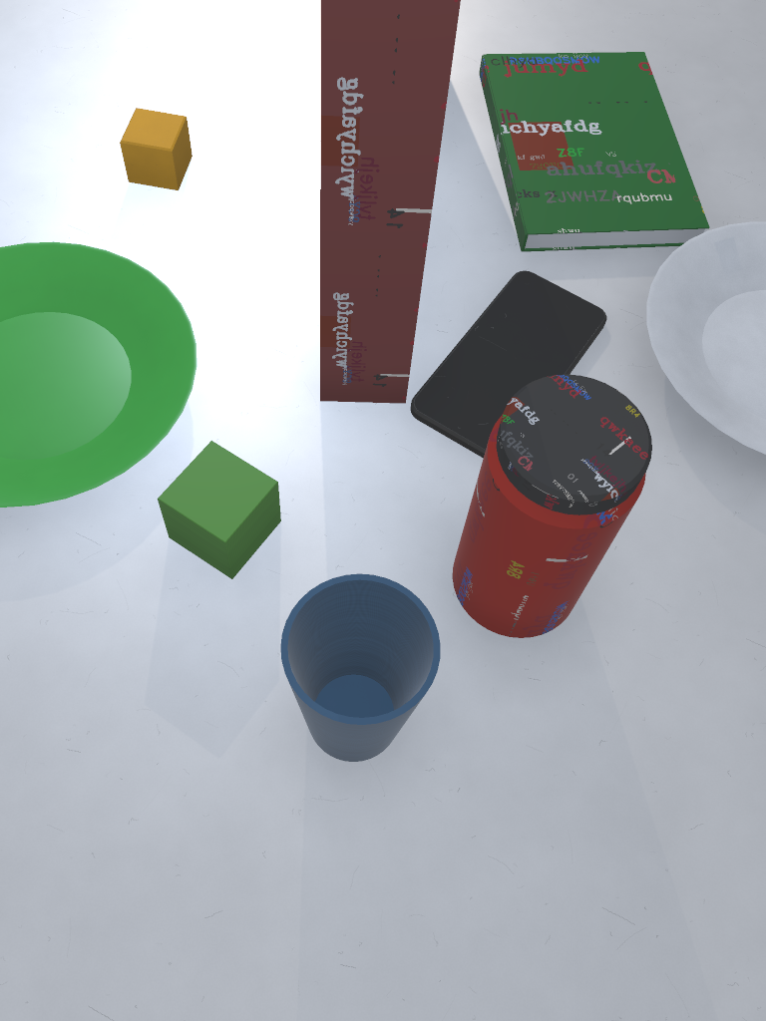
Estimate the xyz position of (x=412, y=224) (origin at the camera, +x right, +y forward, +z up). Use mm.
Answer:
(14, 459, 139)

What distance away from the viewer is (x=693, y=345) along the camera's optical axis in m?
0.617

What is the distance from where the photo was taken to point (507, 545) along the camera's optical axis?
1.421 ft

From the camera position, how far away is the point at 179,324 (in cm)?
58.3

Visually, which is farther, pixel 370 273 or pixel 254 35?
pixel 254 35

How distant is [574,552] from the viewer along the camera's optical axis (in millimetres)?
422

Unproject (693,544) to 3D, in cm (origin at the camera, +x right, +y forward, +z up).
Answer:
(18.1, 55.2, -2.0)

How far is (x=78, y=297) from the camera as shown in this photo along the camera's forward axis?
1.982 feet

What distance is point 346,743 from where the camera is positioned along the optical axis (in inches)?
16.94

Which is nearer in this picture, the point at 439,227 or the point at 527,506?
the point at 527,506

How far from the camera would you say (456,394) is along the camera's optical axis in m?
0.585

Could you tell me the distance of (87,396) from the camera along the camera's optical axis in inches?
22.57

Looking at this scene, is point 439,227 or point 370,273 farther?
point 439,227

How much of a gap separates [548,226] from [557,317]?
0.240ft

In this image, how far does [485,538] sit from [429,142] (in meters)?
0.180

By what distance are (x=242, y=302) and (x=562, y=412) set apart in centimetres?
28.9

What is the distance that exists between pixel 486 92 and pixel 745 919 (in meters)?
0.595
